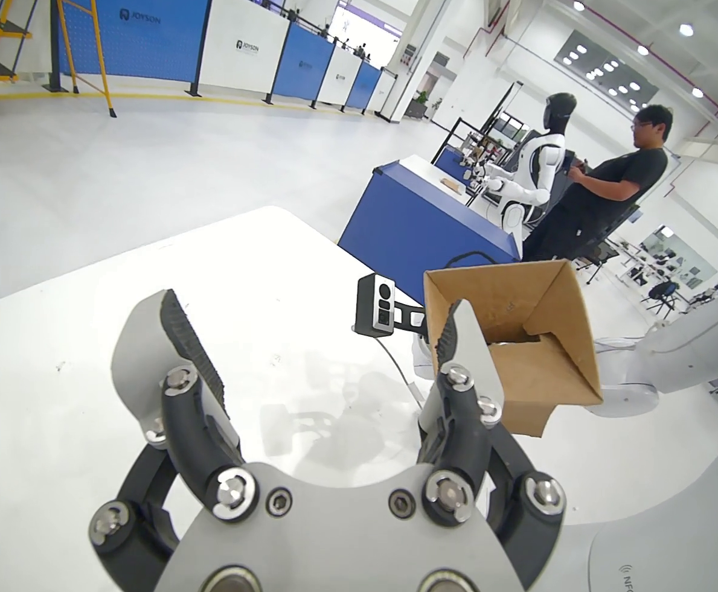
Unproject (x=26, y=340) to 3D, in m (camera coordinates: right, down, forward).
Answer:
(-0.398, 0.052, 0.295)

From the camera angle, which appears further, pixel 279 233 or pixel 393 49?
pixel 393 49

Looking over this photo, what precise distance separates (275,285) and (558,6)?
7.889 meters

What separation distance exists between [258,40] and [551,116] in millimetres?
3316

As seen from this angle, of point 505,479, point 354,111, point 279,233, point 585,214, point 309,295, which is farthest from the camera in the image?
point 354,111

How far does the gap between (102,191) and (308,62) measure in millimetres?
3983

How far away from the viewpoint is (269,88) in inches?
150.81

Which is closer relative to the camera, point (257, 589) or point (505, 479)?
point (257, 589)

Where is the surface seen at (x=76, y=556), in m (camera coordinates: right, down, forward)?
(-0.248, 0.229, 0.204)

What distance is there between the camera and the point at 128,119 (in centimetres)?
203.6

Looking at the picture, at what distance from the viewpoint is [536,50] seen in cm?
544.2

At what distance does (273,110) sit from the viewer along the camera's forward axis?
3.888 meters

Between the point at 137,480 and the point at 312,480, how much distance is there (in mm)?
342

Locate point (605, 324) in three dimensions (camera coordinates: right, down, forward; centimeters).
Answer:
(324.6, 36.9, 384.1)

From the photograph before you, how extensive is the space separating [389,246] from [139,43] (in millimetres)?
3029

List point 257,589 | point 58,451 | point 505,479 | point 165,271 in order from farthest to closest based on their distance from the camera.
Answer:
point 165,271 → point 58,451 → point 505,479 → point 257,589

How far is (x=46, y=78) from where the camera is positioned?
1.843 m

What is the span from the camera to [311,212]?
232.5 cm

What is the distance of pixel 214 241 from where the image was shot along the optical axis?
57.0cm

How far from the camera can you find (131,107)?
2.187 metres

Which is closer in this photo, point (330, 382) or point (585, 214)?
point (330, 382)

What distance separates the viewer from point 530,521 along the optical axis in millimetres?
63

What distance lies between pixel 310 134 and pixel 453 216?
3.512m
